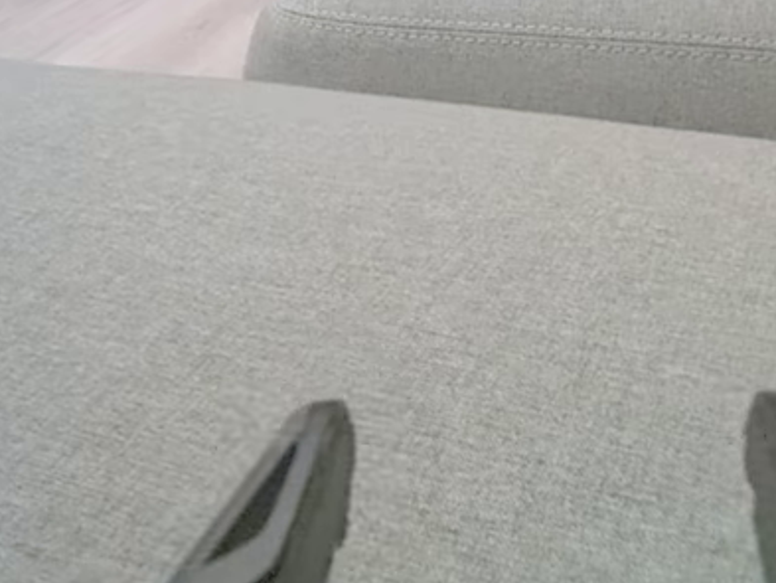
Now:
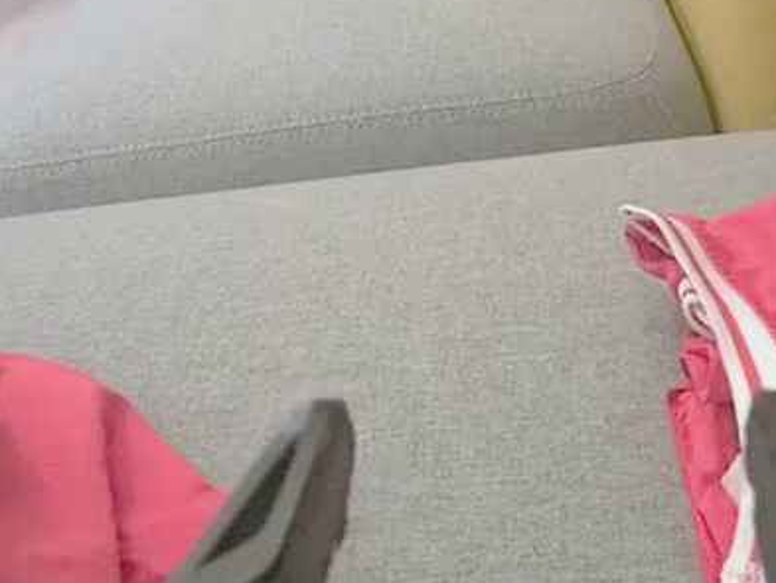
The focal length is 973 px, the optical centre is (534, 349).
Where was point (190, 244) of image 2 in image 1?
[605, 219]
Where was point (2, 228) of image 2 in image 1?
[343, 114]
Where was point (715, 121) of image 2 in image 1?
out of view
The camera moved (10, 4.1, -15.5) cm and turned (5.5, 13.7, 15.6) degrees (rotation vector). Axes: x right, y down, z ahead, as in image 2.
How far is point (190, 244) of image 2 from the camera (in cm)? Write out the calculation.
Same point in image 1: (605, 219)
Lens distortion: small
Without the rotation = (605, 219) rotated by (-5.5, -13.7, -15.6) degrees = (348, 329)
Disparity in x = 348 − 190 = 158 px
Pixels from centre = 348 − 534 = -186 px
Depth = (focal length × move right − pixels from centre × move ahead) ÷ disparity = (973 × 10 − (-186) × (-15.5)) ÷ 158 = (9730 − 2883) ÷ 158 = 6847 ÷ 158 = 43.3 cm
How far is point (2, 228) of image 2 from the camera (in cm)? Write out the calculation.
Same point in image 1: (343, 114)
Lens distortion: small
Without the rotation = (343, 114) rotated by (-5.5, -13.7, -15.6) degrees = (43, 291)
Disparity in y = 291 − 228 = 63 px
Pixels from centre = 291 − 349 = -58 px
Depth = (focal length × move down − pixels from centre × move ahead) ÷ disparity = (973 × 4.1 − (-58) × (-15.5)) ÷ 63 = (3989.3 − 899) ÷ 63 = 3090.3 ÷ 63 = 49.1 cm
